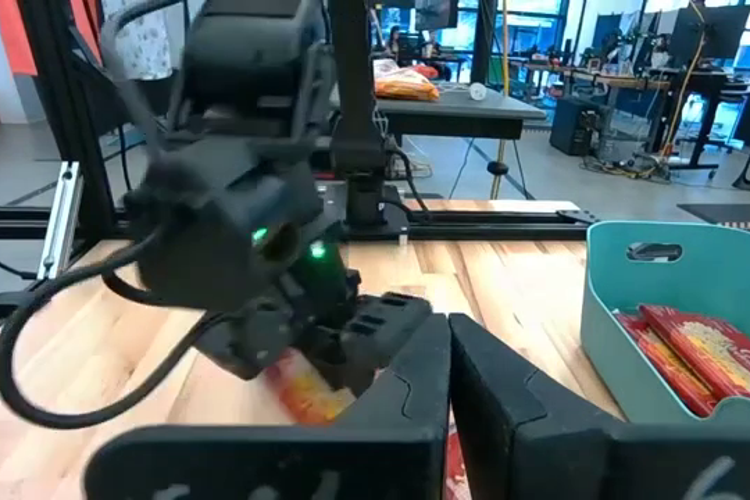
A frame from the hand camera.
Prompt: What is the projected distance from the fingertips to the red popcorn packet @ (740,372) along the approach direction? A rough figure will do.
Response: Roughly 210 millimetres.

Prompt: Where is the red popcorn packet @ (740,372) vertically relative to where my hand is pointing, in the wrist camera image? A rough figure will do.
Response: 164 millimetres down.

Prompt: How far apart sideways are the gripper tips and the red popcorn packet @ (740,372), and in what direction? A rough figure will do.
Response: My estimate is 260 millimetres to the right.

